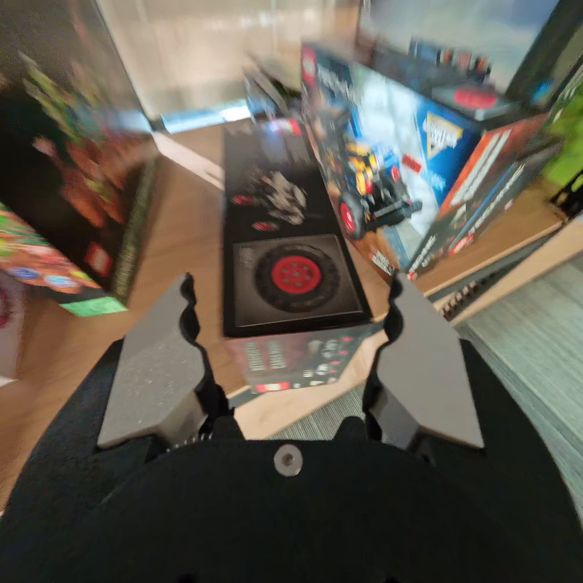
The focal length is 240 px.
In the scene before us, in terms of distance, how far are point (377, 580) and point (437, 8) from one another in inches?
19.82

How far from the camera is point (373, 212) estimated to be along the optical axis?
29.3 cm

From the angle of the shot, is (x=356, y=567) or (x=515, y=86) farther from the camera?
(x=515, y=86)

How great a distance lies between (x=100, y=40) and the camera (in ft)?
1.111

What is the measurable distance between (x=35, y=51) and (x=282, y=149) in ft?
0.780

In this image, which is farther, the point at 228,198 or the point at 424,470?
the point at 228,198

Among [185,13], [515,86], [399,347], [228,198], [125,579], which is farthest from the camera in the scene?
[185,13]

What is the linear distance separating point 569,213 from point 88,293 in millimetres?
703

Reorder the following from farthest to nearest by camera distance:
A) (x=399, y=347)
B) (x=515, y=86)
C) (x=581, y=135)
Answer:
(x=581, y=135) > (x=515, y=86) > (x=399, y=347)

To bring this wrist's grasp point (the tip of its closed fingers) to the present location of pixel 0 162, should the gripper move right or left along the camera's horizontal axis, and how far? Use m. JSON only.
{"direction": "left", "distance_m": 0.213}

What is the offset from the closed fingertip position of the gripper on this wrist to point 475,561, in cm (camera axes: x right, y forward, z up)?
(2.8, -11.4, -5.7)

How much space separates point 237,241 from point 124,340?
107mm

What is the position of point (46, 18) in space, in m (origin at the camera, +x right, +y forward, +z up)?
(-0.243, 0.243, 0.271)

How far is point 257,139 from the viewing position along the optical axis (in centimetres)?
25.3

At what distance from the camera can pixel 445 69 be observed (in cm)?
22.6

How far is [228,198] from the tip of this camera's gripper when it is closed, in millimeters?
94

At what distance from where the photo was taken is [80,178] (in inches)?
10.14

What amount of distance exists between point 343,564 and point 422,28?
0.515 m

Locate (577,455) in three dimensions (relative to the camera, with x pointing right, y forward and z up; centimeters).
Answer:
(91.6, 78.2, -52.4)

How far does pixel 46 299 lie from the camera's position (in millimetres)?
316

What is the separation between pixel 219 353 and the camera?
0.908ft

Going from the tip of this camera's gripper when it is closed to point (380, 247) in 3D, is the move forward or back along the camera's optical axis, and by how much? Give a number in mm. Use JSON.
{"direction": "forward", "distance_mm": 157}

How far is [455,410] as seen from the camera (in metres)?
0.063

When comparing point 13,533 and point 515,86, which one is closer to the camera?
point 13,533

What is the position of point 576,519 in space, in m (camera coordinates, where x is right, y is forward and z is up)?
(0.053, 0.045, -0.042)

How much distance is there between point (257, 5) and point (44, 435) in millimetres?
798

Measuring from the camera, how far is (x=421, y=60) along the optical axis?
0.238 m
